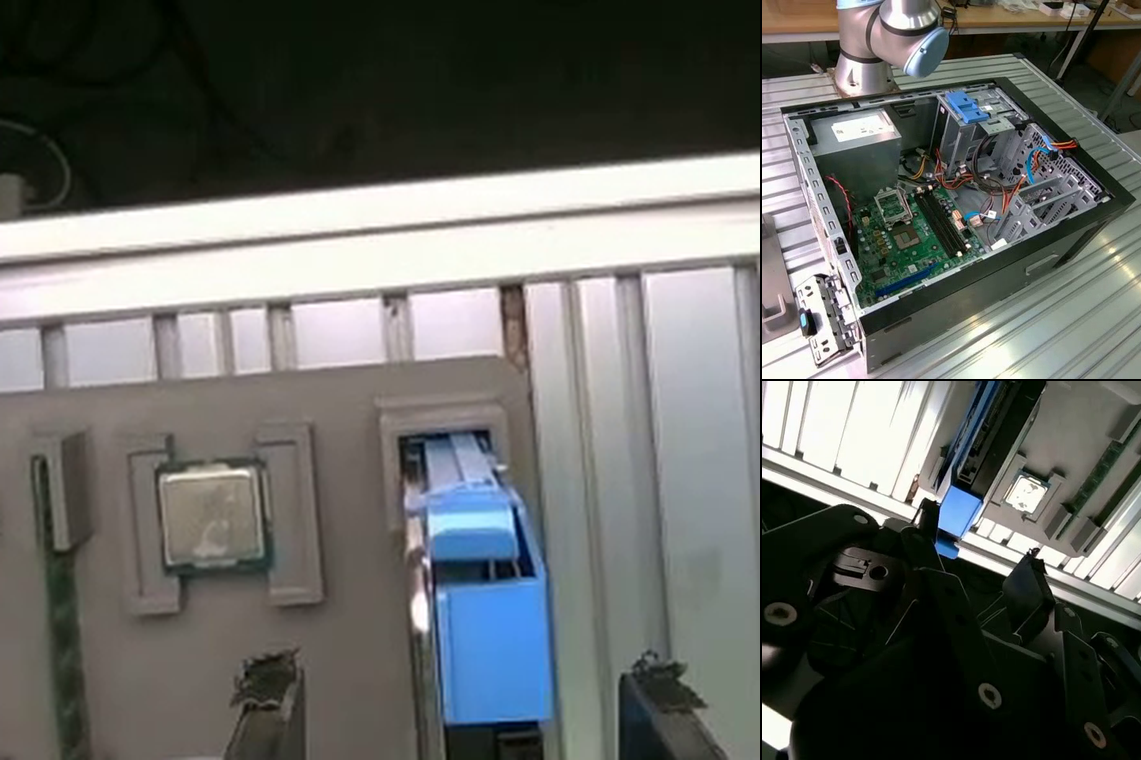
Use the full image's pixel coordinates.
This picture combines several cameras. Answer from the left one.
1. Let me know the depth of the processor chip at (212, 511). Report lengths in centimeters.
33.0 cm
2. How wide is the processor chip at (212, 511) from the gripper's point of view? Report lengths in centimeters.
3.5 cm
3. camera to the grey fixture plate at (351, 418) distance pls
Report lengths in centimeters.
34.1 cm
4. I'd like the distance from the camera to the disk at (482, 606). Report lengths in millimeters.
190 mm
